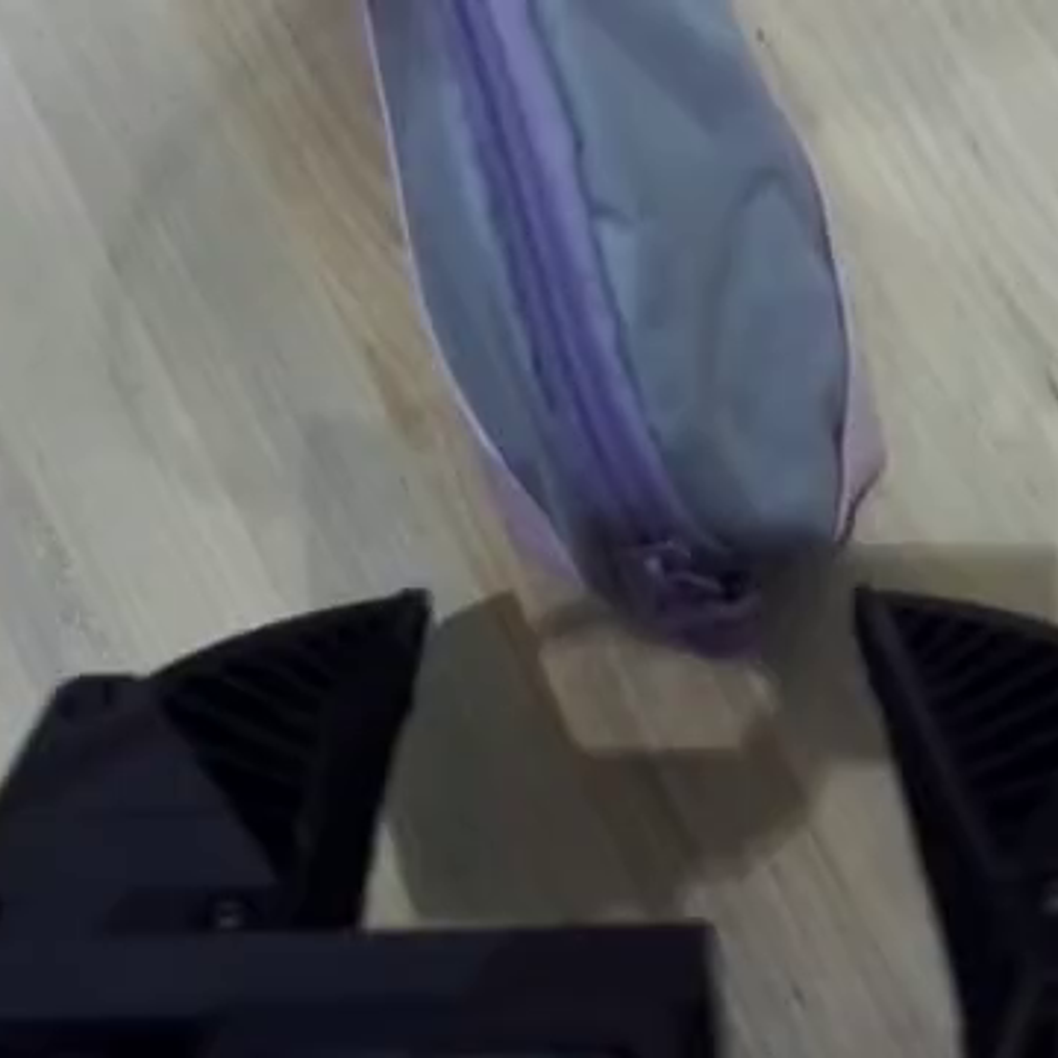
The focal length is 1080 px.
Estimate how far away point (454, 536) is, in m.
0.256
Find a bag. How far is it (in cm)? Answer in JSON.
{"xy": [615, 230], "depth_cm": 17.2}
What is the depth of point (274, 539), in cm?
26.2
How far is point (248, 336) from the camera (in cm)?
26.5
